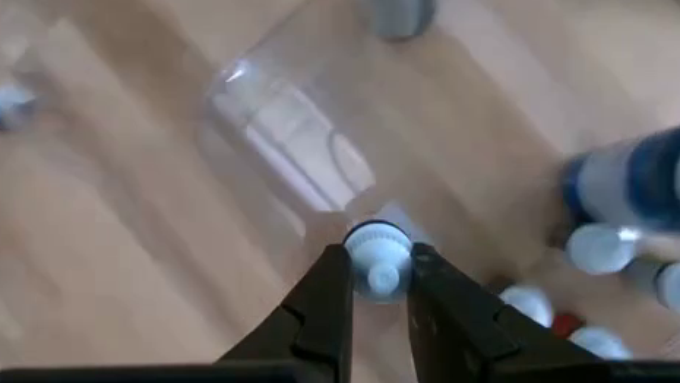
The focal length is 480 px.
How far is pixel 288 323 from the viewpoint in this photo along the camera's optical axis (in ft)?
0.226

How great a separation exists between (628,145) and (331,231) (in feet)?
0.415

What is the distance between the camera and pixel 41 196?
0.242 metres

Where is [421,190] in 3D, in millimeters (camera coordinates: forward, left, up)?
(222, -38, 0)

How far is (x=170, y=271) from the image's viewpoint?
0.234 m

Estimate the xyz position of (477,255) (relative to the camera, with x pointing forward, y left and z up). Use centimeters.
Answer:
(21.9, -6.3, -2.9)

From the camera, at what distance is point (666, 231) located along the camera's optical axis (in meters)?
0.149

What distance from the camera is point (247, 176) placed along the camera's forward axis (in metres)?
0.231

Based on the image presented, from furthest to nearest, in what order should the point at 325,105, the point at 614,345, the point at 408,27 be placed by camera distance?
1. the point at 325,105
2. the point at 408,27
3. the point at 614,345

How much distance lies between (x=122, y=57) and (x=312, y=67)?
9.9 cm

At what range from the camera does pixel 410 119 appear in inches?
8.77

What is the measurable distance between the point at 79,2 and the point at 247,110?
108mm

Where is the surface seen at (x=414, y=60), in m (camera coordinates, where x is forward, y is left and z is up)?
(0.223, -0.035, 0.062)

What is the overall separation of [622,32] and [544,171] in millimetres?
72

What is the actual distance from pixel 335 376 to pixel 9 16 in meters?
0.280

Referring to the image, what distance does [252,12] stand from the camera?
232mm

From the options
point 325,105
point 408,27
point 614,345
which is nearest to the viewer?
point 614,345

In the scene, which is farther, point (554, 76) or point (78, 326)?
point (78, 326)

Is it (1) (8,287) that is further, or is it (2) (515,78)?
(1) (8,287)

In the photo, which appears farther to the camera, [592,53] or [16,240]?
[16,240]

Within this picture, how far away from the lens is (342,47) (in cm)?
22.7

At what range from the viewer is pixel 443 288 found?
81 millimetres

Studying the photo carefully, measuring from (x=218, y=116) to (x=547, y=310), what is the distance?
6.71 inches
